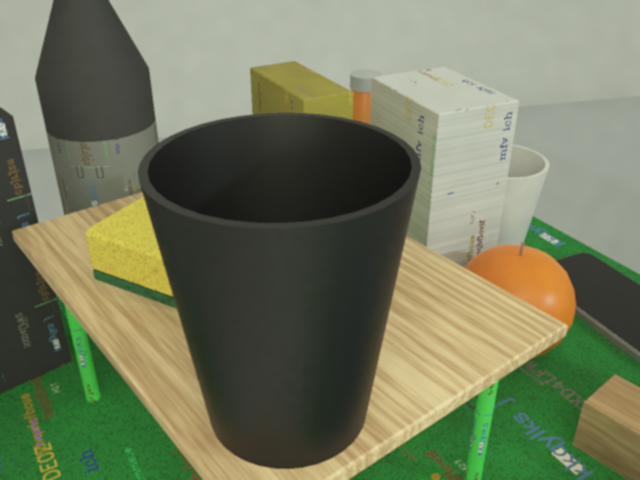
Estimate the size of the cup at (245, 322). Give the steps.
Real size ≈ 12.7 cm
Endpoints: (219, 441), (292, 113)
Size in the image = sqrt((292 - 219)^2 + (441 - 113)^2) = 336 px
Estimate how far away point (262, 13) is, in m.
3.07
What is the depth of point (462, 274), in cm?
35.9
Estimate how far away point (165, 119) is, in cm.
320.0
